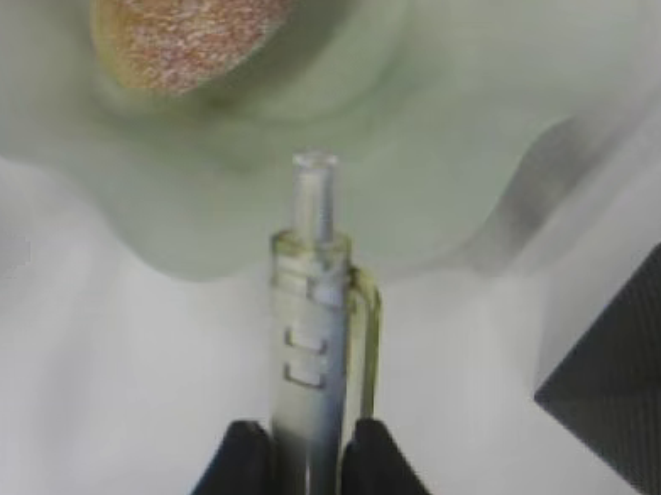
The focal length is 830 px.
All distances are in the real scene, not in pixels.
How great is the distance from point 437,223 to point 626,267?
8.5cm

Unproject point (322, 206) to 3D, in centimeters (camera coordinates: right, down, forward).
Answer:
(-0.1, -0.5, 11.0)

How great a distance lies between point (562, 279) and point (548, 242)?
0.014 meters

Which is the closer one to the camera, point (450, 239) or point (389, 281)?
point (450, 239)

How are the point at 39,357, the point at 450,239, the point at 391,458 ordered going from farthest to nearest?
the point at 39,357 > the point at 450,239 > the point at 391,458

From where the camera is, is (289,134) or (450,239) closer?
(450,239)

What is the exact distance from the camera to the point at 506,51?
0.280 metres

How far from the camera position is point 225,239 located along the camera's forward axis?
0.246m

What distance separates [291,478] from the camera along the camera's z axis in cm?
11.4

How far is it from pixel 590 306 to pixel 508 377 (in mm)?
38

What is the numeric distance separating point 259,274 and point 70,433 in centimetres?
8.2

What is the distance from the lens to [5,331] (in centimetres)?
27.9

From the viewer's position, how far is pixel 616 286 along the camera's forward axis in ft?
0.942

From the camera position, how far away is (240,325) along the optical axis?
11.12 inches

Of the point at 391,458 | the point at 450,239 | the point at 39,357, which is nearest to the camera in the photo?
the point at 391,458

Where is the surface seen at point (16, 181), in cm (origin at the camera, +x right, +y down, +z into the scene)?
(-11.0, -2.3, 28.9)

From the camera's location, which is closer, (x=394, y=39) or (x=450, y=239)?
(x=450, y=239)

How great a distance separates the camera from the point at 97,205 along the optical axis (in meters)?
0.229

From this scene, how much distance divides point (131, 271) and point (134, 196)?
51 mm

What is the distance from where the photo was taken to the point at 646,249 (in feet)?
0.951

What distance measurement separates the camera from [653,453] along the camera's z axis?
0.229 m

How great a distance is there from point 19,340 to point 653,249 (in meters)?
0.217

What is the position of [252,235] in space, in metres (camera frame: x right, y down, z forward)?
(-0.023, -0.004, 0.248)
